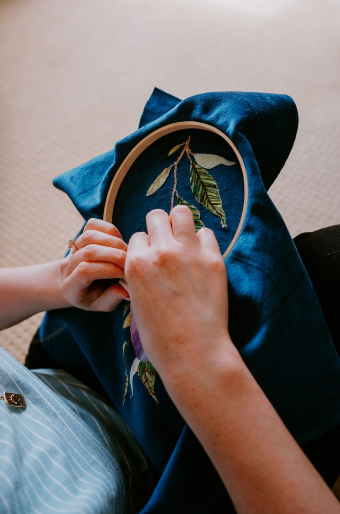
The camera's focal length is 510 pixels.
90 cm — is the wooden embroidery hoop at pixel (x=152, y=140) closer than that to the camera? yes
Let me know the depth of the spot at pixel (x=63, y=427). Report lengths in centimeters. Close to 49 cm.
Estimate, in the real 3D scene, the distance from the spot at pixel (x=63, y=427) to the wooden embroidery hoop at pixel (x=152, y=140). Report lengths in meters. I get 0.30 m.
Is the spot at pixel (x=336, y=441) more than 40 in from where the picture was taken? no
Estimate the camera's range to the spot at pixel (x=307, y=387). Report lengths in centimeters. It's 43 cm away.
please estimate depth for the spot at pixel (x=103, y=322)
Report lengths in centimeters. About 57 cm.
